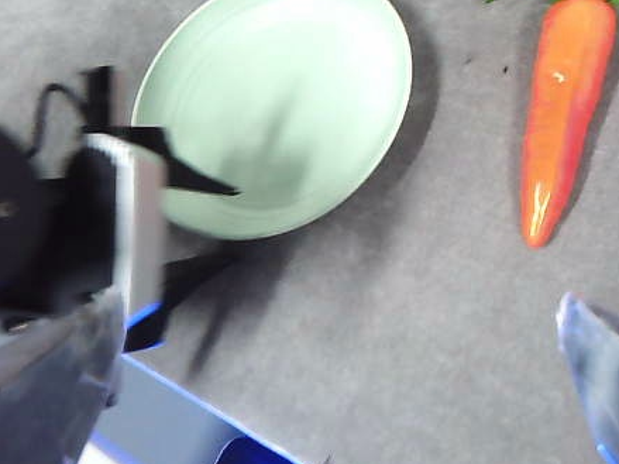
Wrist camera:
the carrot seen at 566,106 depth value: 324 mm
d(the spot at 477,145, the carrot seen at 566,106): 58 mm
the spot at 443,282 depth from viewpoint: 350 mm
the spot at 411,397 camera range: 338 mm
